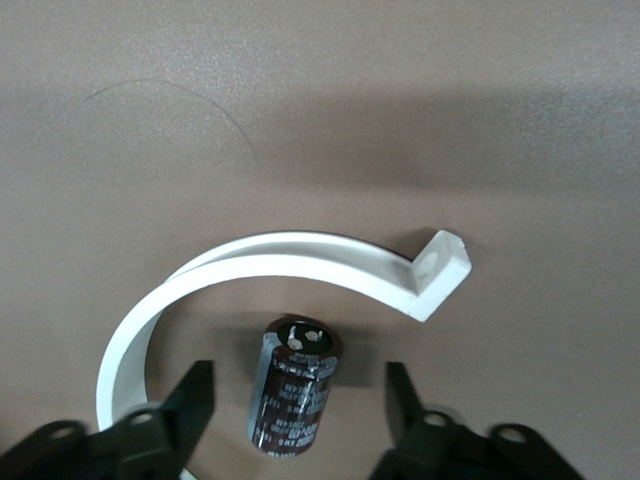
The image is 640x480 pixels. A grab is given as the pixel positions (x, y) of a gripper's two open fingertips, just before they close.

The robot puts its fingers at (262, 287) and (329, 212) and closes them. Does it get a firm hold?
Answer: Yes

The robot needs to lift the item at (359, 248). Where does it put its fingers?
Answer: [[206, 219], [250, 290]]

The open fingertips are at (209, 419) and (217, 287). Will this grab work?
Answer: No

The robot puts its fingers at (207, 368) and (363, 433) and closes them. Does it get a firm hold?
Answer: Yes

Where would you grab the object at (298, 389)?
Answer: [[235, 357], [355, 388]]

